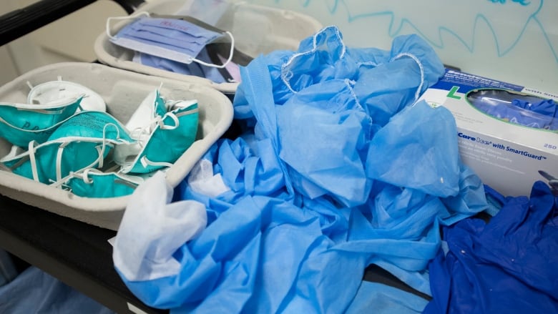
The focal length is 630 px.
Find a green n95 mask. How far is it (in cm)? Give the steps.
Pixel: (158, 134)
Edges: (119, 171), (194, 100)
Apparent size = √((194 - 119)² + (171 - 100)²) = 103 px
Physical size ≈ 14.0 cm
Depth = focal length · physical size / apparent size = 630 · 14.0 / 103 = 85.6 cm
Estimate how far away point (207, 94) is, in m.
0.905
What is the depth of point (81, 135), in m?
0.838
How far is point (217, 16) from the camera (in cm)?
112.7
